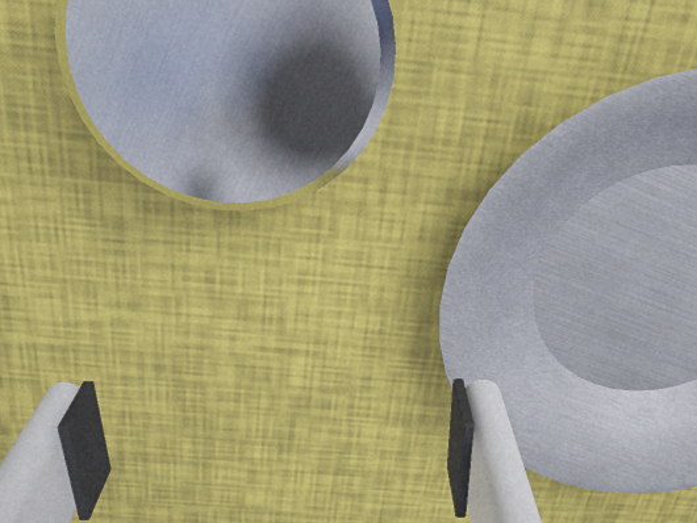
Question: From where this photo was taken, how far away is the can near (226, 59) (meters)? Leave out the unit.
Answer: 0.17

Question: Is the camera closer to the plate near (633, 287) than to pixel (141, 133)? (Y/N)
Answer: N

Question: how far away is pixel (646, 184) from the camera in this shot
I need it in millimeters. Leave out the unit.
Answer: 220

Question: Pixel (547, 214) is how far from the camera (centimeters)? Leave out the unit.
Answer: 22

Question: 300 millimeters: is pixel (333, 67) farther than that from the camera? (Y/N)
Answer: N

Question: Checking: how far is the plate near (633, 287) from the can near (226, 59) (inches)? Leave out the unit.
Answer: 6

